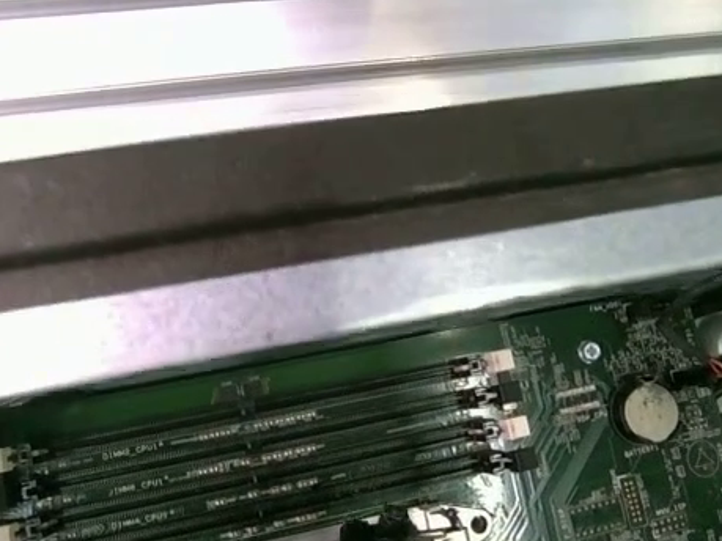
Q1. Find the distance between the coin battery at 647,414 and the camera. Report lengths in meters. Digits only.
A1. 0.211

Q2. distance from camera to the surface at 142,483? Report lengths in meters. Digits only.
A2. 0.182

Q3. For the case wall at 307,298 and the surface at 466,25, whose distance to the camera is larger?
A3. surface at 466,25

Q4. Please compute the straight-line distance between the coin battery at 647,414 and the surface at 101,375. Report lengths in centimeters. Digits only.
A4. 20.5

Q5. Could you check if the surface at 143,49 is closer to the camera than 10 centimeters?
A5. No.

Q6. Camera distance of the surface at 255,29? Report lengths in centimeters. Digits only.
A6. 24.1

